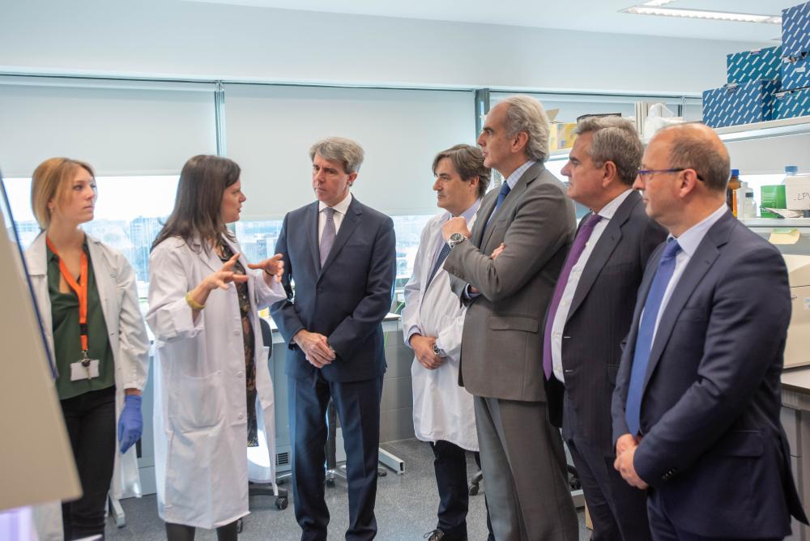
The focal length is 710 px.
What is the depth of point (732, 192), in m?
2.965
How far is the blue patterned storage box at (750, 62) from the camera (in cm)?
299.0
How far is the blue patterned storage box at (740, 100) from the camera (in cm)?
295.1
